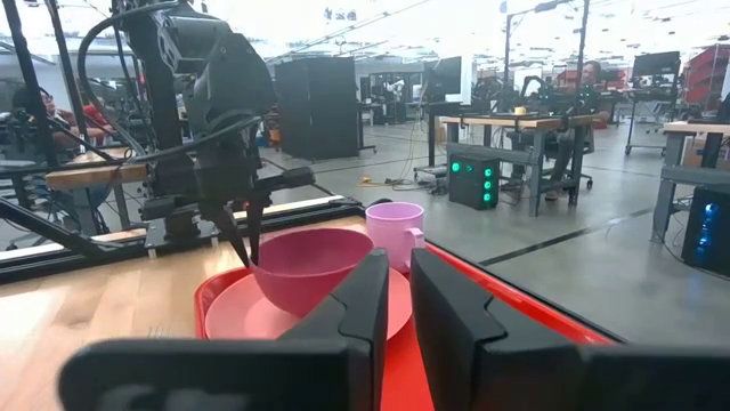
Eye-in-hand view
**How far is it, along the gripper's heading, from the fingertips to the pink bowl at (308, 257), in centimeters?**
About 35.0 cm.

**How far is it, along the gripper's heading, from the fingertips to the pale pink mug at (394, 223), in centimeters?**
About 38.4 cm.

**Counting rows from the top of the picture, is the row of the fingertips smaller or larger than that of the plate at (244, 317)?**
Smaller.

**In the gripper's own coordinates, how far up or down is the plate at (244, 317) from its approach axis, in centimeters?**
23.3 cm down.

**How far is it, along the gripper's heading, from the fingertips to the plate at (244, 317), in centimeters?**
About 27.5 cm.

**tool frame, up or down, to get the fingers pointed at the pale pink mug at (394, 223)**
Down.

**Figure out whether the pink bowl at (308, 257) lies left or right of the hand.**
Left.

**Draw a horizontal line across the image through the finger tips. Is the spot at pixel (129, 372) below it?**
Yes.

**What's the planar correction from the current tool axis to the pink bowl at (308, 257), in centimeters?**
8.8 cm left / 19.0 cm down.

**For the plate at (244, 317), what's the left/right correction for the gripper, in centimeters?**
15.8 cm left.

